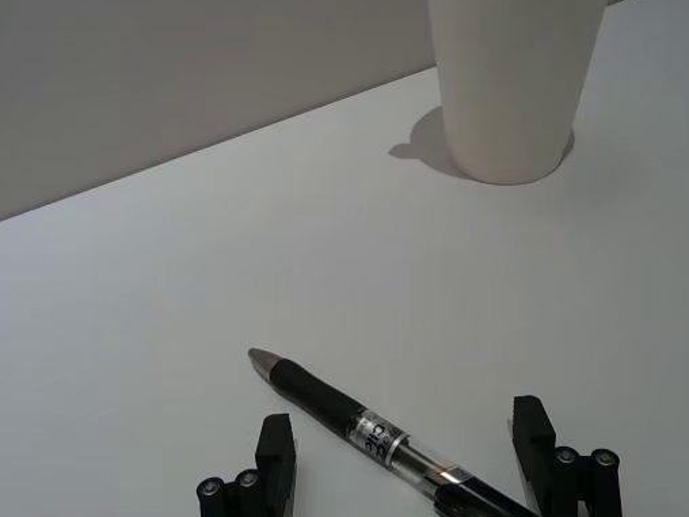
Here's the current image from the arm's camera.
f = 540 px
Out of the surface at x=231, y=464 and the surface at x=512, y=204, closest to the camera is the surface at x=231, y=464.
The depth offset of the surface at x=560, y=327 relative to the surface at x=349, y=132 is -4.5 inches.
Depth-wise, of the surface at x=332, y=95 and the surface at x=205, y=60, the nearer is the surface at x=205, y=60.
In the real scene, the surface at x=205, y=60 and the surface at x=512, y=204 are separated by 7.5 inches, point to point.
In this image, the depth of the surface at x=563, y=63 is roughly 8.8 inches.
